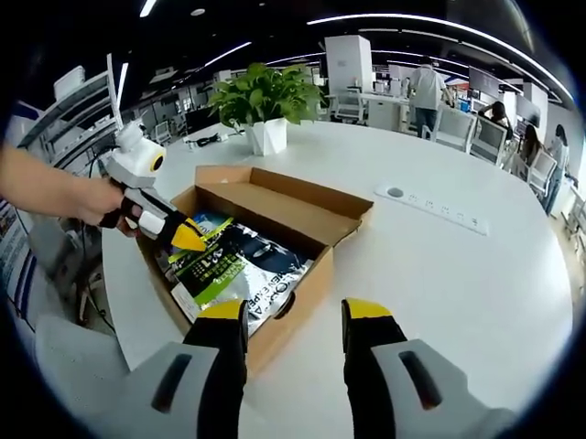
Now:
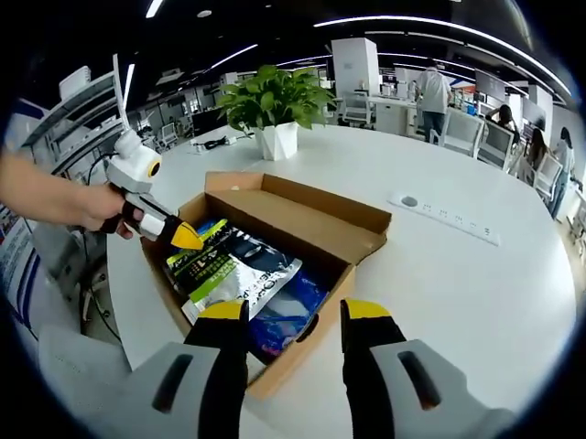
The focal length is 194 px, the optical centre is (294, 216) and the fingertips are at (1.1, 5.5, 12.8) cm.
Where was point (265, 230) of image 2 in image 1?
[250, 218]
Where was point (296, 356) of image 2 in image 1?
[276, 335]
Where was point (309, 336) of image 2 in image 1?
[288, 314]
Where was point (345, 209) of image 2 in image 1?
[329, 199]
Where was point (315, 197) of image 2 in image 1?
[301, 188]
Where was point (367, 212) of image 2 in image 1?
[350, 201]
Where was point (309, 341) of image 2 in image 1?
[289, 320]
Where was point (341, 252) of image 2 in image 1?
[319, 236]
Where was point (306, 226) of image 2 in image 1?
[292, 216]
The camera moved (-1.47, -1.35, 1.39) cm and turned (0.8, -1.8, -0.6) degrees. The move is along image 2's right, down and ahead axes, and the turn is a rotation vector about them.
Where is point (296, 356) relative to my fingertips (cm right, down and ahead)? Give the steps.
Same point in image 1: (276, 335)
Lens distortion: too large to triangulate
Estimated depth: about 14.0 cm
Right of the camera: about 0.2 cm
Down from the camera: about 12.5 cm
Offset = (right, down, depth) - fingertips = (0.2, 12.5, 14.0) - (1.1, 5.5, 12.8) = (-0.9, 7.0, 1.2) cm
Between the fingers? no
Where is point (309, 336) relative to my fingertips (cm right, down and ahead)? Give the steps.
Same point in image 1: (288, 314)
Lens distortion: too large to triangulate
Estimated depth: about 14.1 cm
Right of the camera: about 1.3 cm
Down from the camera: about 10.2 cm
Offset = (right, down, depth) - fingertips = (1.3, 10.2, 14.1) - (1.1, 5.5, 12.8) = (0.2, 4.7, 1.3) cm
Between the fingers? no
